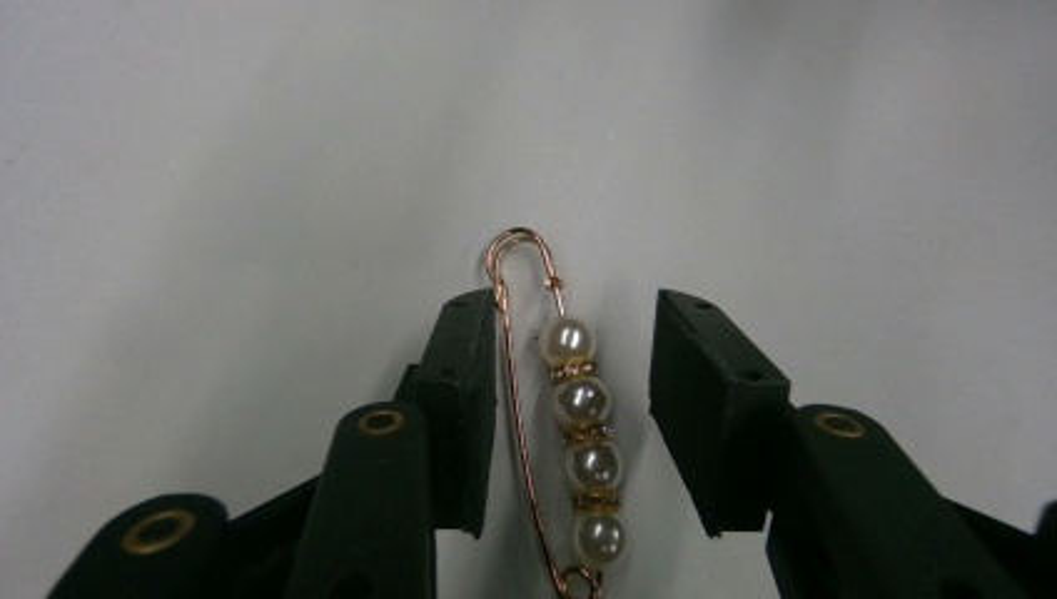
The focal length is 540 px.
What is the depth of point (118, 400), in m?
0.11
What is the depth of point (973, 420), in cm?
12.4
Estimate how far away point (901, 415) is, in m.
0.12
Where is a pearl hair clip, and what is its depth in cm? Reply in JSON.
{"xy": [592, 460], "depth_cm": 10.7}
